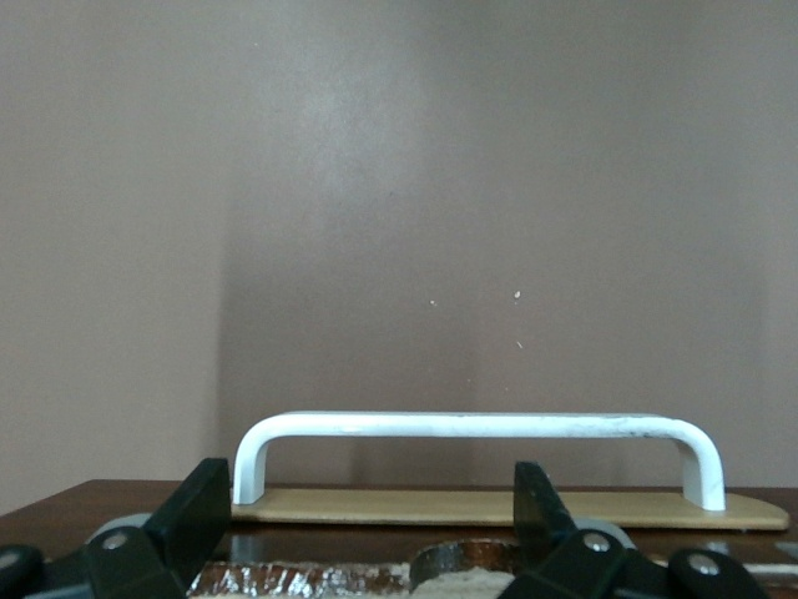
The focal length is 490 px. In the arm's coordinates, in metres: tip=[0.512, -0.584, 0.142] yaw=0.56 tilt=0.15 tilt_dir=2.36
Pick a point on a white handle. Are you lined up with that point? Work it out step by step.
White handle: at (702, 487)
Spot straight below the gripper: (374, 480)
Error right in the image: about 0.114 m
Error up in the image: about -0.003 m
Image right, in the arm's axes = (cos(yaw), sin(yaw)) = (cos(0.56), sin(0.56)) = (0.847, 0.531)
Image up, in the arm's axes = (-sin(yaw), cos(yaw)) = (-0.531, 0.847)
Move = error right * image right + error up * image up = 0.114 * (0.847, 0.531) + (-0.003) * (-0.531, 0.847) = (0.098, 0.058) m
New position = tip + move = (0.512, -0.584) + (0.098, 0.058) = (0.610, -0.526) m
Distance to move = sqrt(0.098^2 + 0.058^2) = 0.114 m
Lined up (within 0.02 m)? 0.114 >= 0.02, so no
